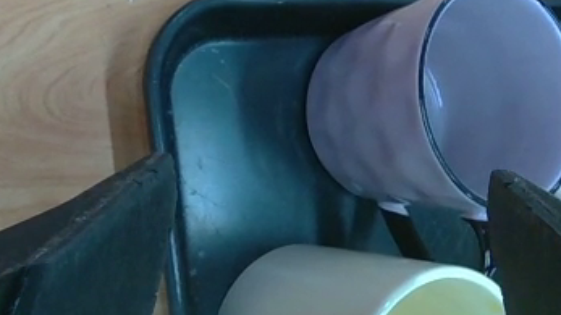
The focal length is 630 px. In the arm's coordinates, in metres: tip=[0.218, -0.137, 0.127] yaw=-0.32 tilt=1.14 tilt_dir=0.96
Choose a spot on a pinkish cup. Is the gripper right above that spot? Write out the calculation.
Pinkish cup: at (456, 88)
Where the gripper would land: (168, 187)
Offset right in the picture ≈ 0.131 m
Offset up in the picture ≈ 0.054 m
Picture right, in the arm's axes = (cos(yaw), sin(yaw)) = (cos(-0.32), sin(-0.32)) = (0.949, -0.315)
Picture up, in the arm's axes = (-sin(yaw), cos(yaw)) = (0.315, 0.949)
Move = offset right * picture right + offset up * picture up = 0.131 * (0.949, -0.315) + 0.054 * (0.315, 0.949) = (0.141, 0.010) m
Goal = tip + move = (0.218, -0.137) + (0.141, 0.010) = (0.359, -0.127) m
Distance to move = sqrt(0.141^2 + 0.010^2) = 0.141 m
Lined up (within 0.02 m)? 0.141 >= 0.02, so no
